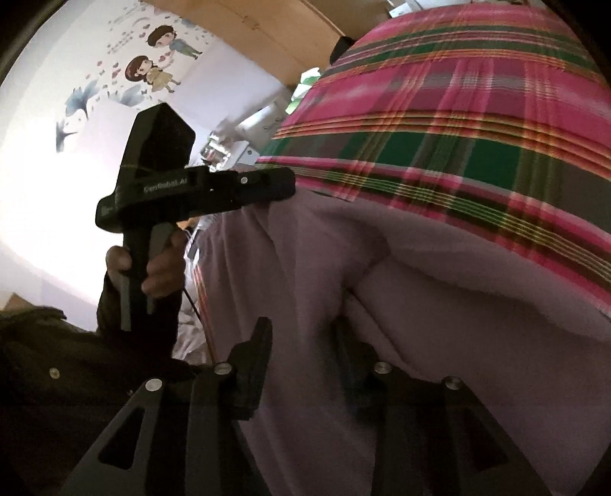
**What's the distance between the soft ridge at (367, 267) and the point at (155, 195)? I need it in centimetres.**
13.7 cm

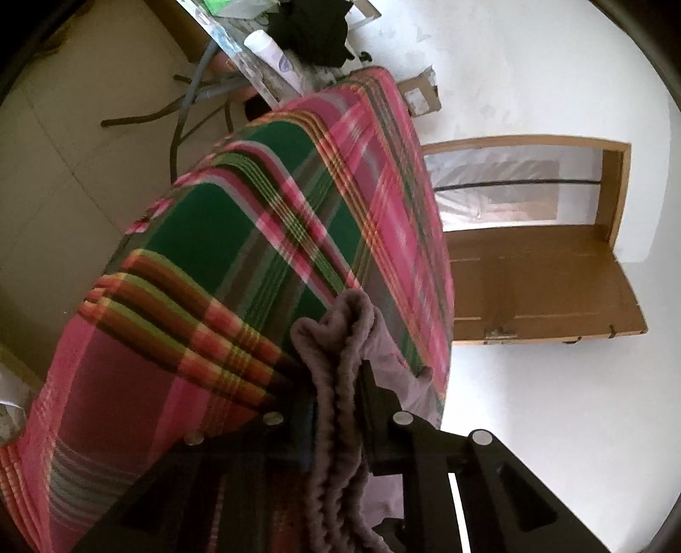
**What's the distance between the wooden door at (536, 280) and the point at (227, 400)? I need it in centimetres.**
176.1 cm

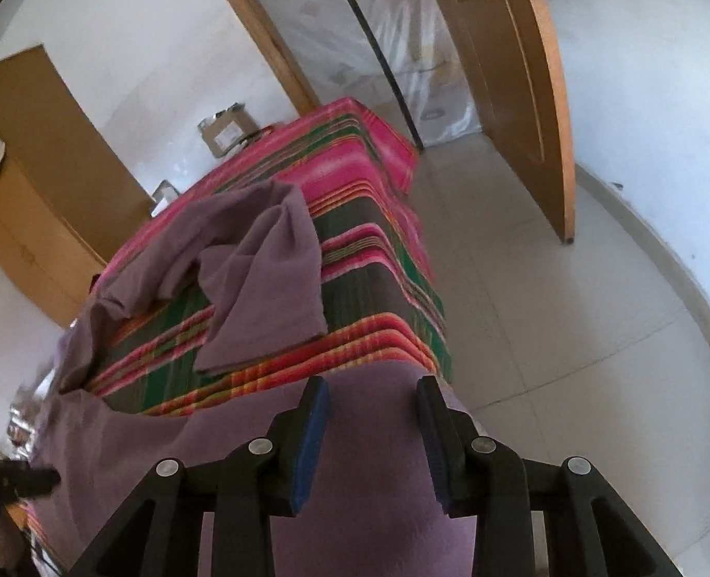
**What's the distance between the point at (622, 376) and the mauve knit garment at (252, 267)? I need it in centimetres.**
87.4 cm

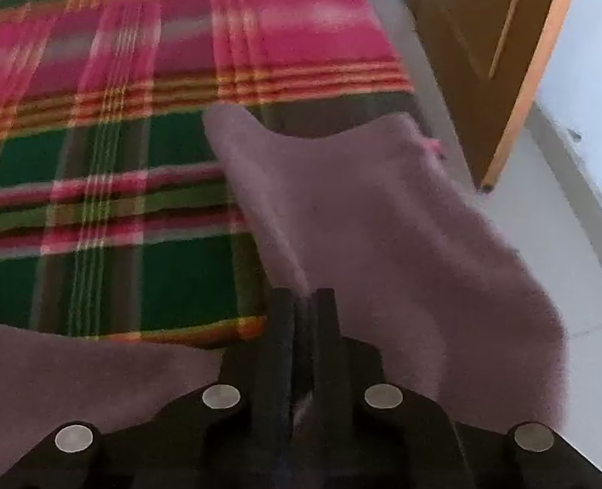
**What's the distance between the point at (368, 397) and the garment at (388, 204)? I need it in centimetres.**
10.5 cm

